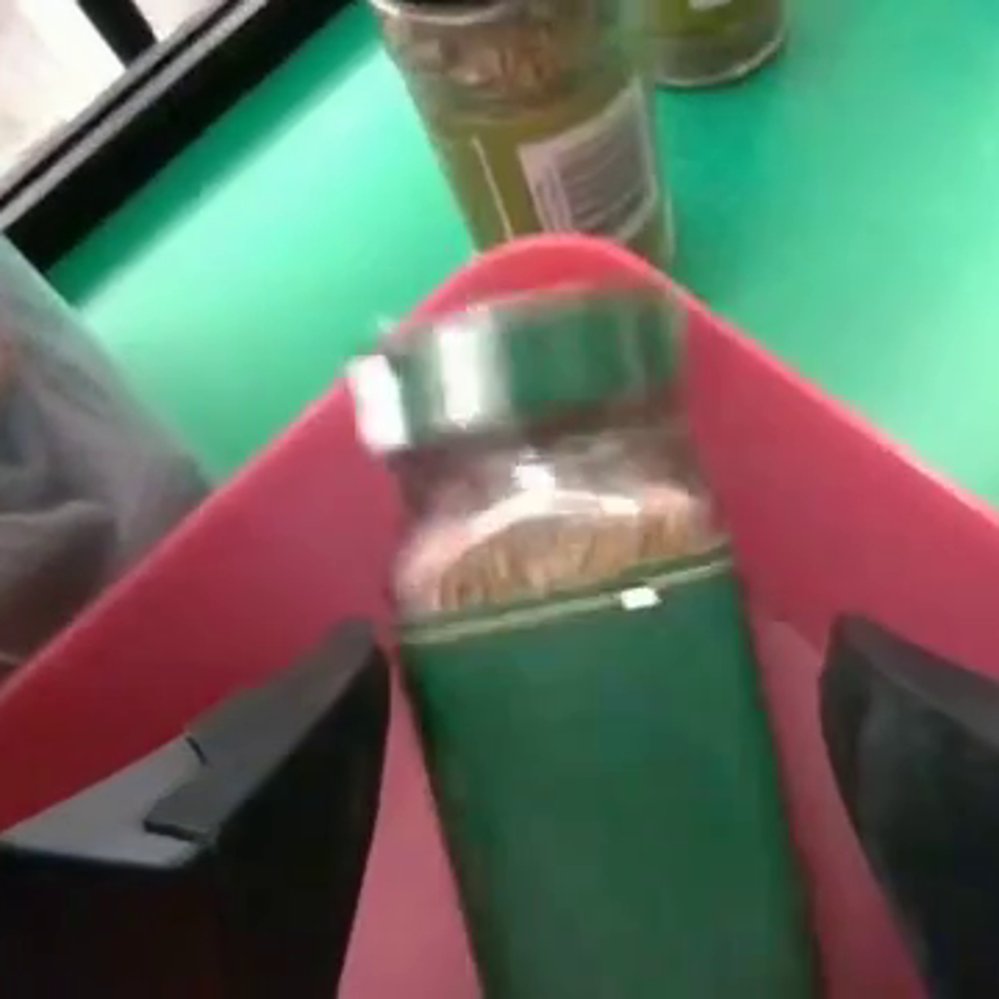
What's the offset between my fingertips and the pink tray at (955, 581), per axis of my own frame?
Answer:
4.3 cm right / 1.0 cm up / 0.3 cm forward
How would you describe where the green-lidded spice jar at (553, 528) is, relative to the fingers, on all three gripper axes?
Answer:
0.6 cm left / 2.0 cm up / 0.6 cm back
